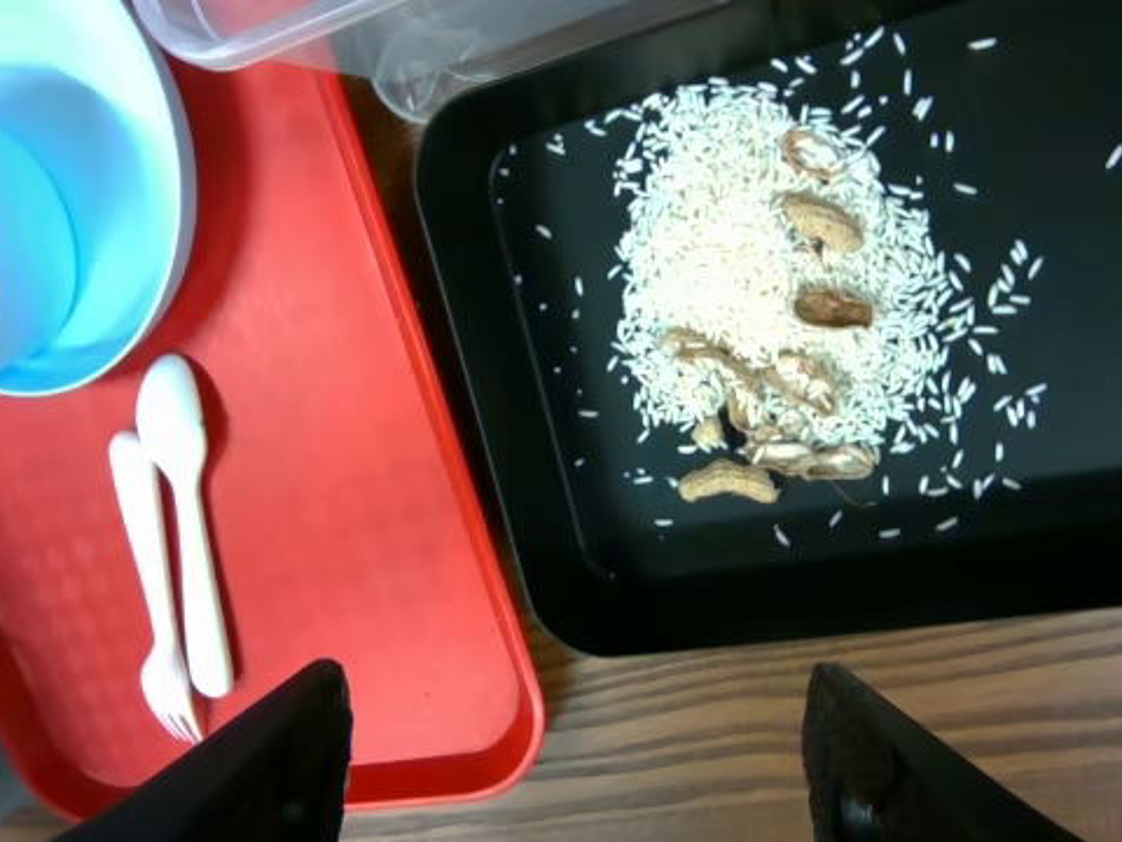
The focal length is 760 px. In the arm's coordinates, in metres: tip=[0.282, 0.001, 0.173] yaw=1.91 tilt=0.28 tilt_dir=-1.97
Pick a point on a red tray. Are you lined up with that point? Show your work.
Red tray: pixel (361, 574)
Spot straight below the gripper: (687, 401)
Offset right in the picture ≈ -0.133 m
Offset up in the picture ≈ -0.082 m
Picture right, in the arm's axes = (cos(yaw), sin(yaw)) = (cos(1.91), sin(1.91)) = (-0.333, 0.943)
Picture up, in the arm's axes = (-sin(yaw), cos(yaw)) = (-0.943, -0.333)
Move = offset right × picture right + offset up × picture up = -0.133 × (-0.333, 0.943) + (-0.082) × (-0.943, -0.333) = (0.122, -0.098) m
Target = tip + move = (0.282, 0.001) + (0.122, -0.098) = (0.404, -0.097) m
Length of the move = √(0.122² + (-0.098)²) = 0.156 m
Lined up (within 0.02 m)? 0.156 ≥ 0.02, so no
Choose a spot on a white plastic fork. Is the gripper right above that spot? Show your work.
White plastic fork: pixel (139, 489)
Spot straight below the gripper: (687, 401)
Offset right in the picture ≈ -0.235 m
Offset up in the picture ≈ -0.052 m
Picture right, in the arm's axes = (cos(yaw), sin(yaw)) = (cos(1.91), sin(1.91)) = (-0.333, 0.943)
Picture up, in the arm's axes = (-sin(yaw), cos(yaw)) = (-0.943, -0.333)
Move = offset right × picture right + offset up × picture up = -0.235 × (-0.333, 0.943) + (-0.052) × (-0.943, -0.333) = (0.127, -0.204) m
Target = tip + move = (0.282, 0.001) + (0.127, -0.204) = (0.409, -0.203) m
Length of the move = √(0.127² + (-0.204)²) = 0.240 m
Lined up (within 0.02 m)? 0.240 ≥ 0.02, so no
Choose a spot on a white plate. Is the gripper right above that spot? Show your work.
White plate: pixel (50, 66)
Spot straight below the gripper: (687, 401)
Offset right in the picture ≈ -0.248 m
Offset up in the picture ≈ 0.119 m
Picture right, in the arm's axes = (cos(yaw), sin(yaw)) = (cos(1.91), sin(1.91)) = (-0.333, 0.943)
Picture up, in the arm's axes = (-sin(yaw), cos(yaw)) = (-0.943, -0.333)
Move = offset right × picture right + offset up × picture up = -0.248 × (-0.333, 0.943) + 0.119 × (-0.943, -0.333) = (-0.030, -0.273) m
Target = tip + move = (0.282, 0.001) + (-0.030, -0.273) = (0.252, -0.272) m
Length of the move = √((-0.030)² + (-0.273)²) = 0.275 m
Lined up (within 0.02 m)? 0.275 ≥ 0.02, so no
